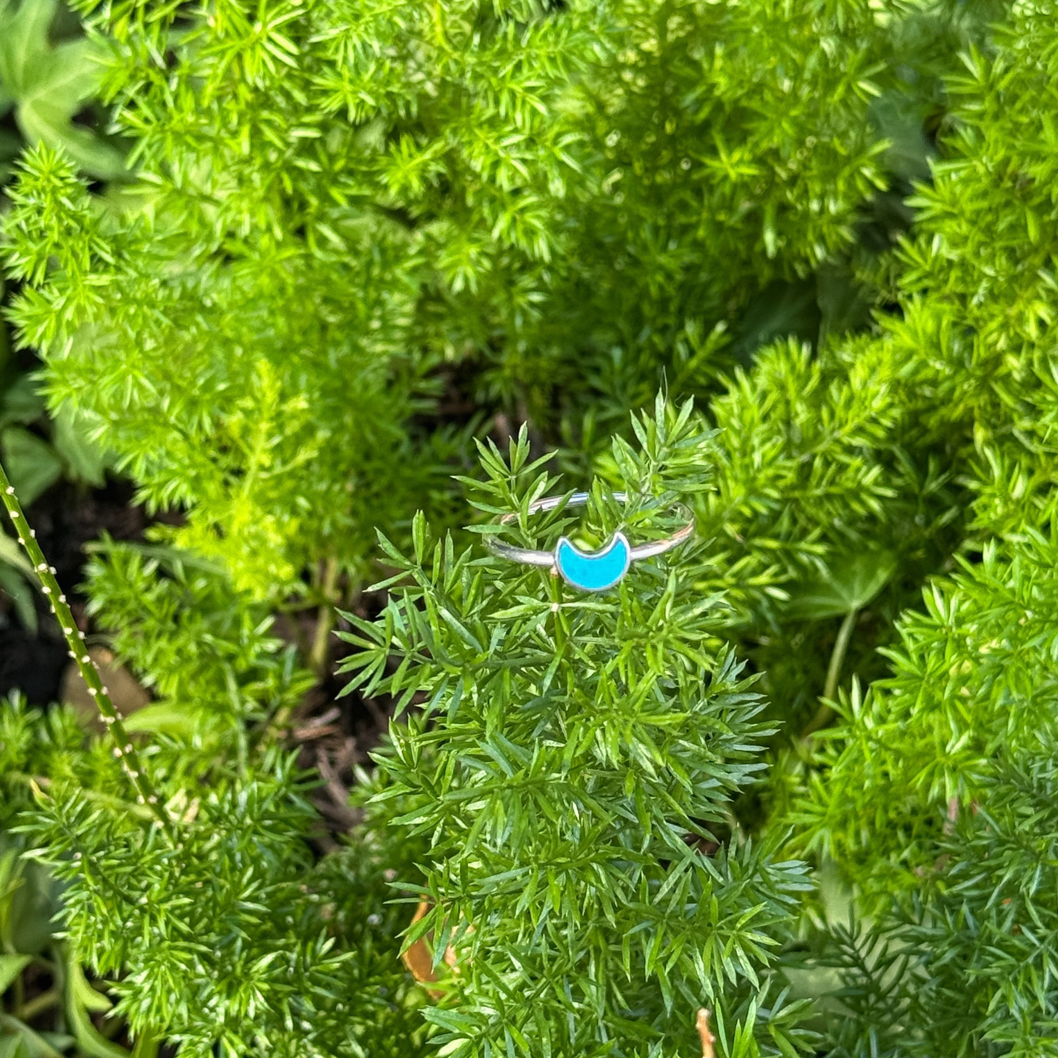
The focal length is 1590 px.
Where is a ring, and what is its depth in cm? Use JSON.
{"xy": [586, 562], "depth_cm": 13.6}
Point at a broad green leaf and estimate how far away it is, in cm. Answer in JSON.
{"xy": [843, 586], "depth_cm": 22.7}
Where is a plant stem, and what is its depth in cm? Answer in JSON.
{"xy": [833, 675], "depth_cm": 23.3}
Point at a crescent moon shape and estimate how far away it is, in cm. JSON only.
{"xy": [593, 564], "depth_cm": 13.6}
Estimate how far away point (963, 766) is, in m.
0.185
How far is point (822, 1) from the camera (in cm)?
20.4
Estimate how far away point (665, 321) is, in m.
0.255
